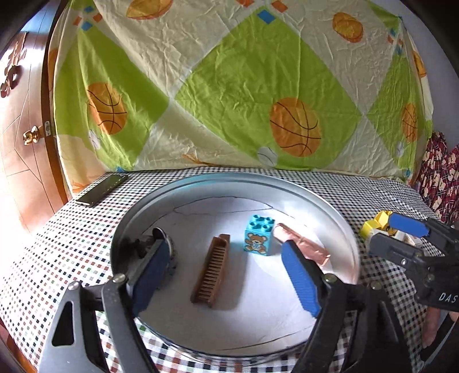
Q1. How wide do my fingers need to spread to hold the blue brick seen at (258, 231), in millimeters?
A1. It measures about 32 millimetres.

Q2. I need the length of the blue brick seen at (258, 231). Report lengths in millimeters.
A2. Probably 46 millimetres.

